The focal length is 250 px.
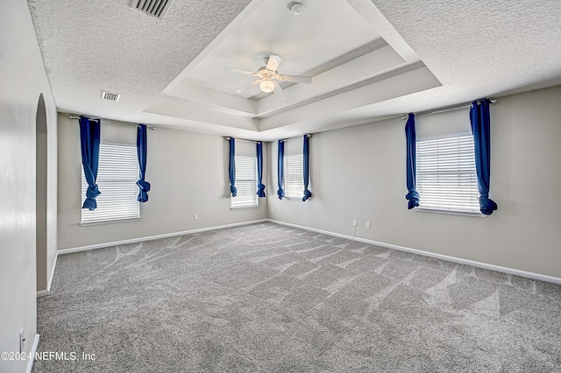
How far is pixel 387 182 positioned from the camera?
4.78 metres

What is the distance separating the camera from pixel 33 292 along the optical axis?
6.44ft

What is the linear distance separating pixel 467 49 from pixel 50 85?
4579mm

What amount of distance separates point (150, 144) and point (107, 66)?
293 cm

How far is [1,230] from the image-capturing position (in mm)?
1209

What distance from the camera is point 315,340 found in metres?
2.10

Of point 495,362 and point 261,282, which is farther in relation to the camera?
point 261,282

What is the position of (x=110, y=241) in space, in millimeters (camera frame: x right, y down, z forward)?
(-3341, 1074, 4891)

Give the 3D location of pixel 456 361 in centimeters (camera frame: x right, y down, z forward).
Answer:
(131, 130, 186)

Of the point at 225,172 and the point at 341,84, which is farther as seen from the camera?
the point at 225,172

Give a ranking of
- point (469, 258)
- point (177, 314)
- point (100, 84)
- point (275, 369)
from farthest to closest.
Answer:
point (469, 258), point (100, 84), point (177, 314), point (275, 369)

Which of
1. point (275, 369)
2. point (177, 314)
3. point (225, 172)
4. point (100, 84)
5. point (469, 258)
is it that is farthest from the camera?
point (225, 172)

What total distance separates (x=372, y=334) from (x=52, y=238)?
13.9 feet

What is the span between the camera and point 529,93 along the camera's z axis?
335cm

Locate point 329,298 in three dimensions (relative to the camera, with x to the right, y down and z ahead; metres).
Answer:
(0.55, 1.27, 2.83)

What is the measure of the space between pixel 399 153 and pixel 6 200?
4.95 m

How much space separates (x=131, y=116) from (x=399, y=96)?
4.56 m

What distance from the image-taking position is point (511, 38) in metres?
2.05

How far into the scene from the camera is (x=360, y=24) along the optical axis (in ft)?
9.20

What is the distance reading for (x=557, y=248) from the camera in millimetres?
3178

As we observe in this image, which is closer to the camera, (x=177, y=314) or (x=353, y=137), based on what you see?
(x=177, y=314)

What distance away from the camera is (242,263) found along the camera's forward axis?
3988mm

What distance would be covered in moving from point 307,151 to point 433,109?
2.80m
